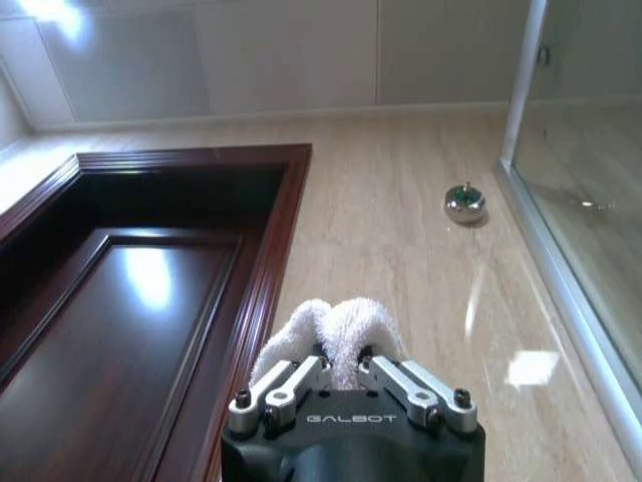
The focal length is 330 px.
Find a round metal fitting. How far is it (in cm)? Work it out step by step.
Location: (464, 202)
Edges: (444, 203), (485, 203)
Apparent span = 485 - 444 = 41 px
Real span: about 8.9 cm
Distance = focal length * real span / apparent span = 330 * 8.9 / 41 = 71.6 cm
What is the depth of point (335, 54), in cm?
111.3
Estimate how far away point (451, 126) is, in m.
1.06
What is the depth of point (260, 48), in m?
1.13
